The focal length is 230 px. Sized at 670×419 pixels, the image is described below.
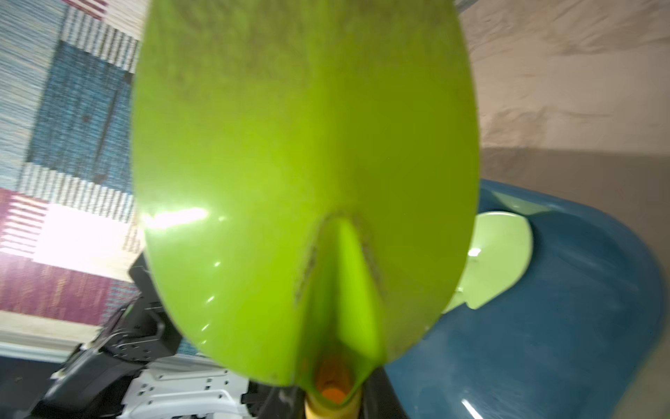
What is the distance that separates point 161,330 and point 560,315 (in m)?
0.386

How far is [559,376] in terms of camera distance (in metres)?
0.180

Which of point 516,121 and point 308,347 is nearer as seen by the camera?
point 308,347

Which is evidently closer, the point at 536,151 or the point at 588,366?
the point at 588,366

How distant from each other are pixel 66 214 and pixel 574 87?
3.099ft

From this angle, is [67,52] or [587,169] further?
[67,52]

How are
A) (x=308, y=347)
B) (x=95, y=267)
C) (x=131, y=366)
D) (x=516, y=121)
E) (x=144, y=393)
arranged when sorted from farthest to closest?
(x=95, y=267) > (x=144, y=393) > (x=131, y=366) > (x=516, y=121) > (x=308, y=347)

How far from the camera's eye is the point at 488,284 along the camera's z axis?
9.48 inches

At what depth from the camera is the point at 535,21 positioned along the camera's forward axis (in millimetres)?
301

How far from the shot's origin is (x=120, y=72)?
21.21 inches

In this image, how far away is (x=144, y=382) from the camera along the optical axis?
382 millimetres

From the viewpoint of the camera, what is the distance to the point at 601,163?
0.198 meters

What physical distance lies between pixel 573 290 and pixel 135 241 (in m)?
0.822

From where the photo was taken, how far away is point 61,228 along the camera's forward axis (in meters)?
0.562

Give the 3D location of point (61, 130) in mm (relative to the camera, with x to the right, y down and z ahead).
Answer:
(-608, -163, 528)

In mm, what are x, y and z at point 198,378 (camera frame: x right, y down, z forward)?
(-224, 269, 396)

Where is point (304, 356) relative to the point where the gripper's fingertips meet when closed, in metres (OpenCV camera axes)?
(-0.008, -0.011, -0.028)

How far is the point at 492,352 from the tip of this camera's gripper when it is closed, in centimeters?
21.8

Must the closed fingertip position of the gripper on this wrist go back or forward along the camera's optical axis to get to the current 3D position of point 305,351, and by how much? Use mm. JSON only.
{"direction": "back", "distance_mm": 28}

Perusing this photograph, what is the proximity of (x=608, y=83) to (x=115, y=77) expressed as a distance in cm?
83.3

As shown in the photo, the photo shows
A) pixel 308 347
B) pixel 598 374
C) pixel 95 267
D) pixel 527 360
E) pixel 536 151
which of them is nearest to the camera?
pixel 308 347

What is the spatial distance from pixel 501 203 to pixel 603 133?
0.319 ft

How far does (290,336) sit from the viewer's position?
0.065 meters

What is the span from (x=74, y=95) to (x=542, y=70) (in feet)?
2.827

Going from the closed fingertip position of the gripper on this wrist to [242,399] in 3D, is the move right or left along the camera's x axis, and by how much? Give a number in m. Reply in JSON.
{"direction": "left", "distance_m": 0.143}

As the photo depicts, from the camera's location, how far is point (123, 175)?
57.7 centimetres

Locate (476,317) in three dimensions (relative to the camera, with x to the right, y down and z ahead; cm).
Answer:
(15.5, 10.9, 24.9)
